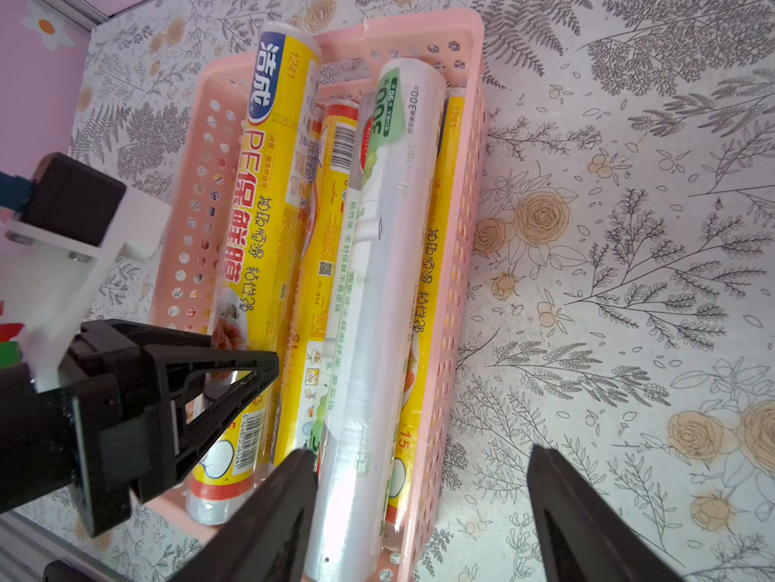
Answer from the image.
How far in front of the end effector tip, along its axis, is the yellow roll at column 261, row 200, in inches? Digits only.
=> 6.3
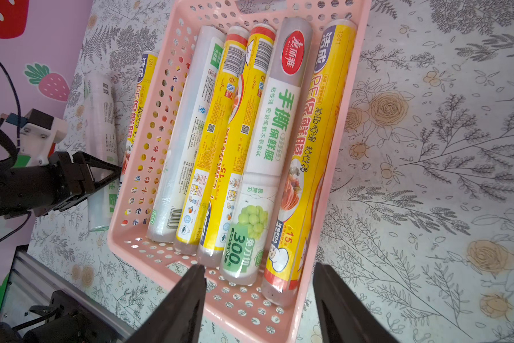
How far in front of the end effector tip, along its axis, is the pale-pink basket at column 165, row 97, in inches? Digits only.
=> 9.4
